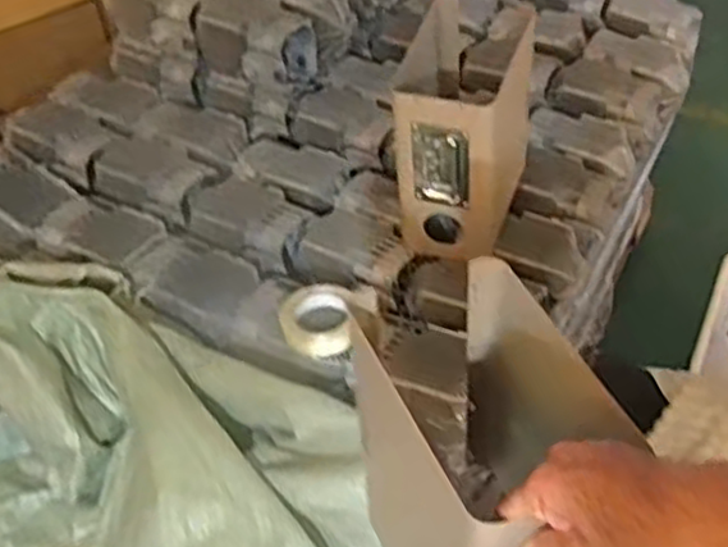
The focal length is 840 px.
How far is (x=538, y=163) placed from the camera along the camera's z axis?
1.457 m

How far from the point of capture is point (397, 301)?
1.305 metres

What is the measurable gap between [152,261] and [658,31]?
1.128 m

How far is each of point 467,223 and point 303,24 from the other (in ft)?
1.872

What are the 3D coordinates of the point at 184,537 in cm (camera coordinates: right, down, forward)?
(-22.9, 34.4, 110.8)

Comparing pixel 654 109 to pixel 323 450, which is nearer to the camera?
pixel 323 450

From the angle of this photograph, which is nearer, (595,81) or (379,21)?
(595,81)

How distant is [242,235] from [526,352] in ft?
2.694

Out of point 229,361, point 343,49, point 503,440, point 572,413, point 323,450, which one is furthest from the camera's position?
point 343,49

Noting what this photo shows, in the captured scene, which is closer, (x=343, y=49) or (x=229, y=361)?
(x=229, y=361)

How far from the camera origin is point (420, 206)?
127.4 cm

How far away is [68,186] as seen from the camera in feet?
5.100

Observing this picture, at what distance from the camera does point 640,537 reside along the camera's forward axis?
44.3 centimetres

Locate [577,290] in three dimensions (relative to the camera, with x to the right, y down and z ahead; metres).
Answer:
(0.359, 0.026, 1.380)

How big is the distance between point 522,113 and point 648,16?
61.4cm

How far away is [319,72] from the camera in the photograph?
170.5 centimetres

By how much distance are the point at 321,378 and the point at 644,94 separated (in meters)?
0.899

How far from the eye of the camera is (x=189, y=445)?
3.658 feet

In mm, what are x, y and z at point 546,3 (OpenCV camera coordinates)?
(394, -562, 1831)

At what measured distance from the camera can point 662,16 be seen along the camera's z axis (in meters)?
1.768

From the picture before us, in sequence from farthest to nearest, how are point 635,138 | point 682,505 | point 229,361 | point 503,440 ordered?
point 635,138 > point 229,361 > point 503,440 > point 682,505

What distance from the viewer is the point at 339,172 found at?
150.6 cm

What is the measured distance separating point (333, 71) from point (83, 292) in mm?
712
